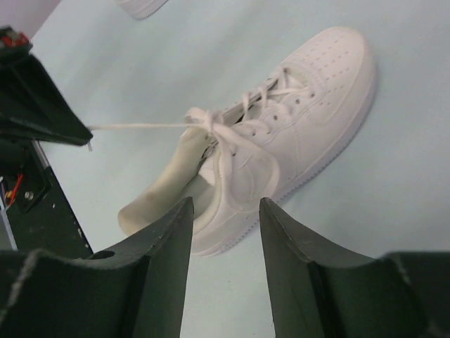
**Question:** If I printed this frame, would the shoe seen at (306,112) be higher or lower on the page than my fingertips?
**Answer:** higher

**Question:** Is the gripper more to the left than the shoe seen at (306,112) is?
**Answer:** yes

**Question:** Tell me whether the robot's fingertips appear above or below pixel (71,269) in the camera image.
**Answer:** above

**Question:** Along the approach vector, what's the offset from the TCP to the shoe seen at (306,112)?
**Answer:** 0.11 m

